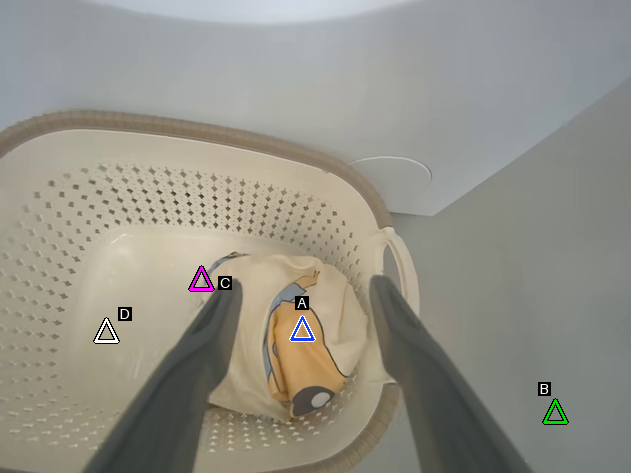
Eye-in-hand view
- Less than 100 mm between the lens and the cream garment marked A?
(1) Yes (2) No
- (2) No
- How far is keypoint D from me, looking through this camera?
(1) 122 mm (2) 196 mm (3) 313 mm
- (3) 313 mm
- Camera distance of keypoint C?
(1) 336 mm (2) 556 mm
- (1) 336 mm
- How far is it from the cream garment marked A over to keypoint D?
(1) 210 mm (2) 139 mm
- (1) 210 mm
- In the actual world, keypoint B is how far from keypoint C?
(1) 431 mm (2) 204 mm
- (1) 431 mm
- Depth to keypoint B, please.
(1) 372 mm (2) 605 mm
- (1) 372 mm
